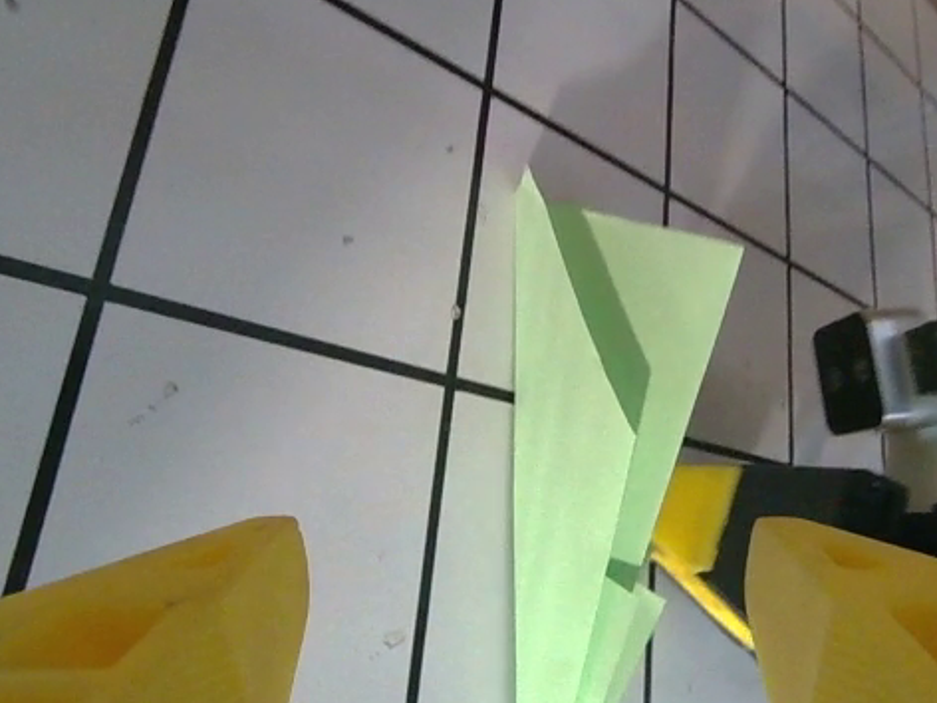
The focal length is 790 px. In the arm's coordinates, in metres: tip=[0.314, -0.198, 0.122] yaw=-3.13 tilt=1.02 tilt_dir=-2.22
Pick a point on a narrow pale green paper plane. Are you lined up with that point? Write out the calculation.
Narrow pale green paper plane: at (592, 622)
Where the gripper would land if lowered straight down: (159, 524)
Error right in the picture ≈ 0.110 m
Error up in the picture ≈ -0.028 m
Picture right, in the arm's axes = (cos(yaw), sin(yaw)) = (cos(-3.13), sin(-3.13)) = (-1.000, -0.012)
Picture up, in the arm's axes = (-sin(yaw), cos(yaw)) = (0.012, -1.000)
Move = error right · picture right + error up · picture up = 0.110 · (-1.000, -0.012) + (-0.028) · (0.012, -1.000) = (-0.110, 0.027) m
Goal = tip + move = (0.314, -0.198) + (-0.110, 0.027) = (0.204, -0.171) m
Length of the move = √((-0.110)² + 0.027²) = 0.113 m
Lined up (within 0.02 m)? 0.113 ≥ 0.02, so no
